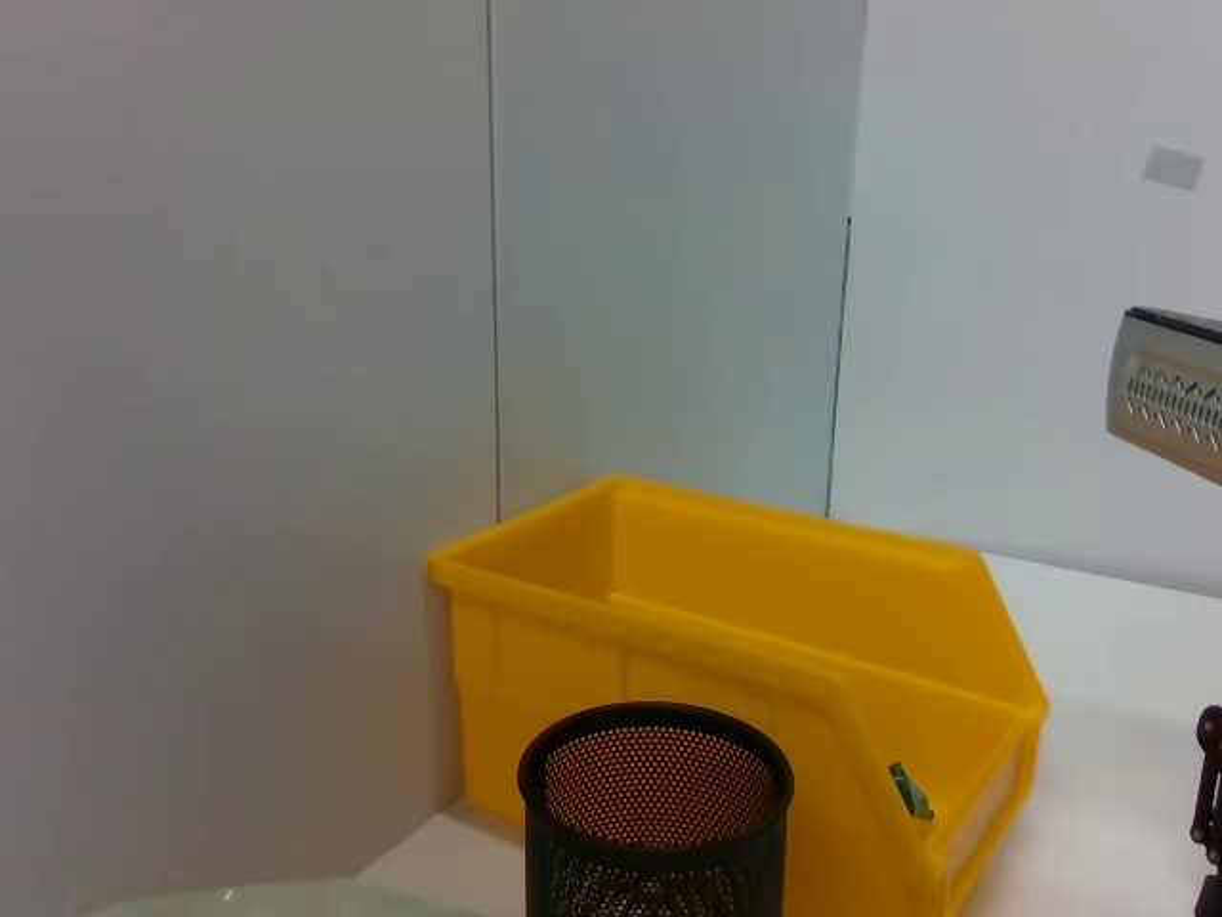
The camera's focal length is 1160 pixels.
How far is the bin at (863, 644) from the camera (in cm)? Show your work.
Physical size ≈ 23.7 cm
Edge pixels: (455, 642), (1034, 766)
Apparent size = √((1034 - 455)² + (766 - 642)²) = 592 px
Depth = focal length × physical size / apparent size = 1160 × 23.7 / 592 = 46.4 cm
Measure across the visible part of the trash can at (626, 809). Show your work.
Physical size ≈ 7.3 cm
Edge pixels: (526, 809), (787, 809)
Apparent size = 787 - 526 = 261 px
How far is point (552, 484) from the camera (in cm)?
53.9
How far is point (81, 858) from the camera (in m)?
0.352
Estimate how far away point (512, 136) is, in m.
0.468
